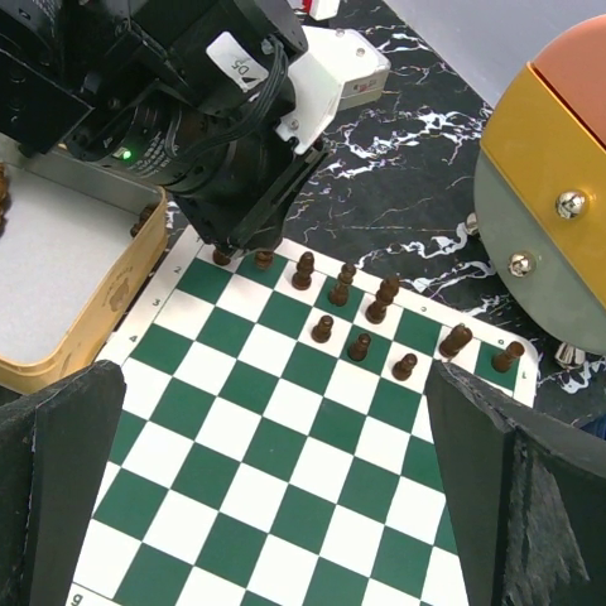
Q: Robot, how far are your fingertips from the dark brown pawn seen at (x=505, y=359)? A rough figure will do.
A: 36 cm
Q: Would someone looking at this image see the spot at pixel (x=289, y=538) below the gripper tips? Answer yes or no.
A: yes
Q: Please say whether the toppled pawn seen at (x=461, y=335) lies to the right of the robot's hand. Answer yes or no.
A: yes
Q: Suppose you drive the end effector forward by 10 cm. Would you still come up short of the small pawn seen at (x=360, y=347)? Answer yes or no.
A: yes
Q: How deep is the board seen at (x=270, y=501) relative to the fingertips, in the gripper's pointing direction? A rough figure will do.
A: 6 cm
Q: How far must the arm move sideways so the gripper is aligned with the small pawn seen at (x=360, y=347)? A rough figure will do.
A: 6 cm right
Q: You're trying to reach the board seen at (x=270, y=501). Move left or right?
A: left
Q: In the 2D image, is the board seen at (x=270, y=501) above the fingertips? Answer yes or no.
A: no
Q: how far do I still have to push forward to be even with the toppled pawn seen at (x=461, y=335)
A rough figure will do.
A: 18 cm
